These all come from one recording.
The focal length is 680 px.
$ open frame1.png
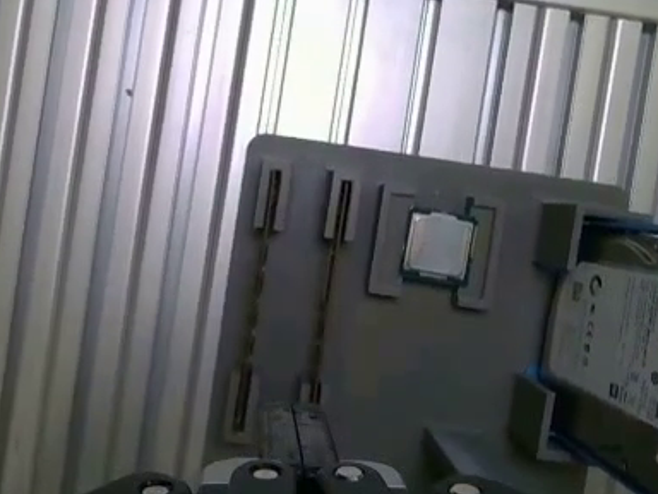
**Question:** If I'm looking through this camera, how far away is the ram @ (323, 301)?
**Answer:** 36.5 centimetres

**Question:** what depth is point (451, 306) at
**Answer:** 37.4 centimetres

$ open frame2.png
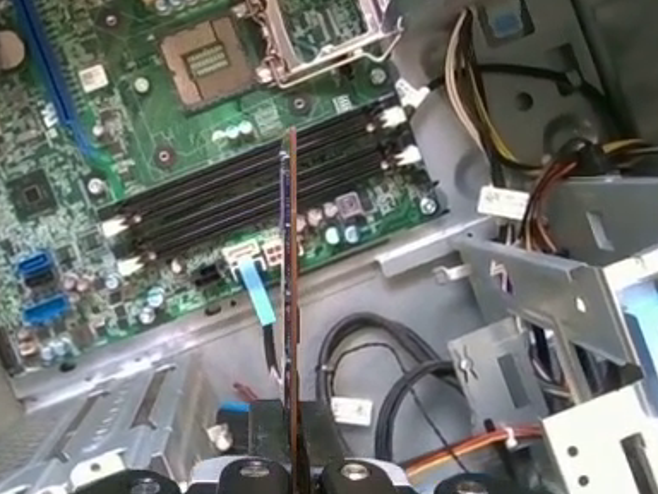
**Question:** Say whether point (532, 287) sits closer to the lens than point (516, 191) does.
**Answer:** Yes

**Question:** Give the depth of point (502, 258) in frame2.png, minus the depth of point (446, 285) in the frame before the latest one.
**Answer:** -6.9 centimetres

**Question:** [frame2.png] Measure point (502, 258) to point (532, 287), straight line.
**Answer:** 1.9 centimetres

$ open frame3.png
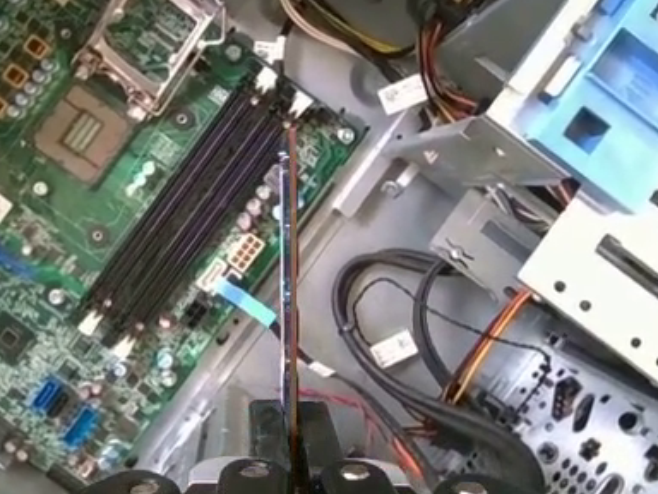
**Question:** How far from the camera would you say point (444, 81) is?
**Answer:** 34.7 centimetres

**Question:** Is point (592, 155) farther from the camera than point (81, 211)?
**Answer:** No

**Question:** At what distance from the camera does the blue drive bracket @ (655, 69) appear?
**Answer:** 21.6 centimetres

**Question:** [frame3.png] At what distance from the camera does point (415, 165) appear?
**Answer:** 35.1 centimetres

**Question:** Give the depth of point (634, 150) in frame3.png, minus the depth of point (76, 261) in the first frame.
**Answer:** -14.4 centimetres

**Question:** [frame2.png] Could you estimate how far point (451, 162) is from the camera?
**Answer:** 37.3 centimetres

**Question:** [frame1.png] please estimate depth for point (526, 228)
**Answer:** 37.5 centimetres

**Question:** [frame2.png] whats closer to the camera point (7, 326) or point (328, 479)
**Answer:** Point (328, 479)

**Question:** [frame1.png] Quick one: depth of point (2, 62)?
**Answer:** 34.4 centimetres

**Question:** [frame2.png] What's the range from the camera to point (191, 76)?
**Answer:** 33.9 centimetres

